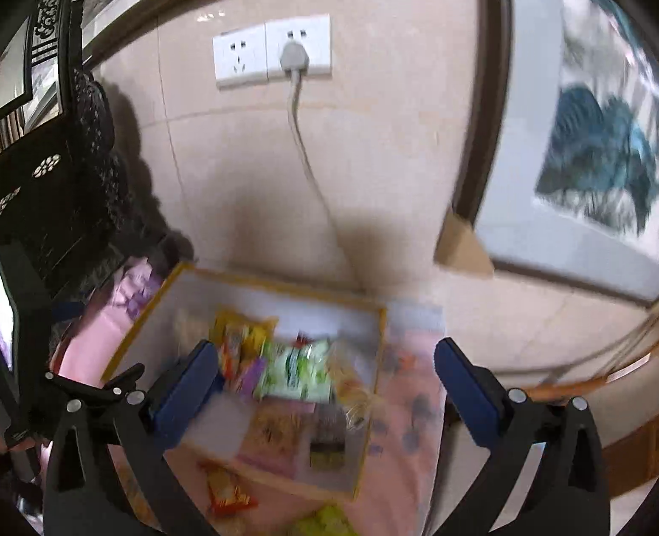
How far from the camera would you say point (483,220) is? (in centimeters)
29.3 centimeters
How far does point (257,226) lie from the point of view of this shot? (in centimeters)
45.2 centimeters
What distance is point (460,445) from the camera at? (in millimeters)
452 millimeters
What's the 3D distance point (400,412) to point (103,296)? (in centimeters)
65.4 centimeters
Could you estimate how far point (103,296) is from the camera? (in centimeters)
43.7 centimeters
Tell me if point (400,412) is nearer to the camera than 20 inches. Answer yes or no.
yes
